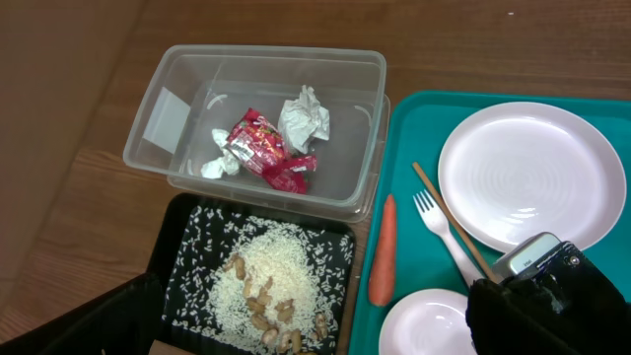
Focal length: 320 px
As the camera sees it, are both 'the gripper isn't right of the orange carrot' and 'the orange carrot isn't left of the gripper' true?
yes

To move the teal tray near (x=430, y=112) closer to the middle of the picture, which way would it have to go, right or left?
left

